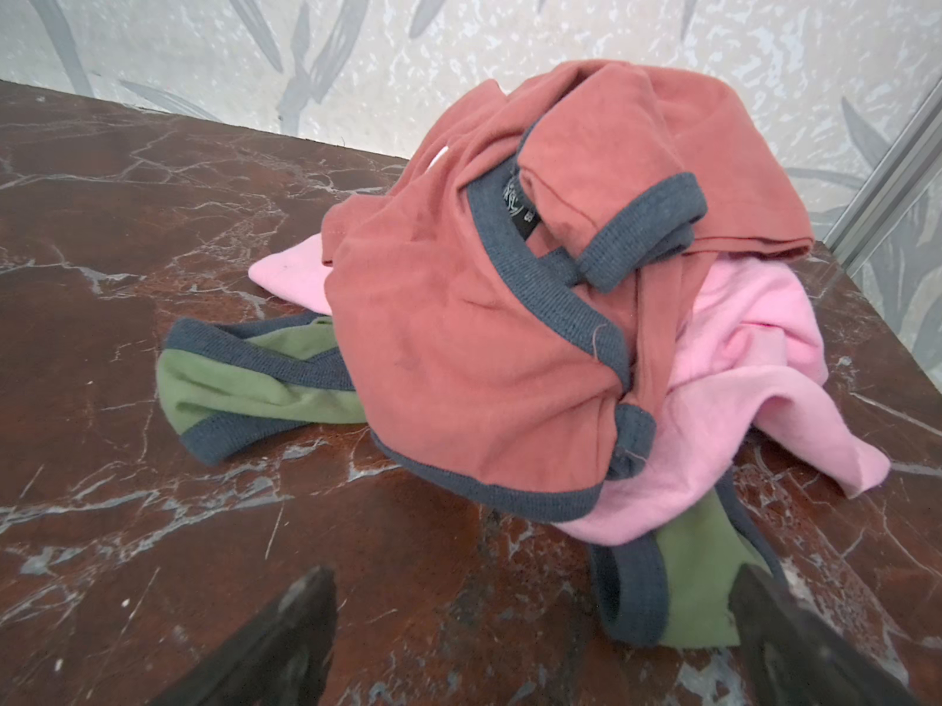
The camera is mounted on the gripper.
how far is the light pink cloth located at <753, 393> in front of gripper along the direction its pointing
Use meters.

0.061 m

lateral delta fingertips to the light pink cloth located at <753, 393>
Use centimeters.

8.4 cm to the right

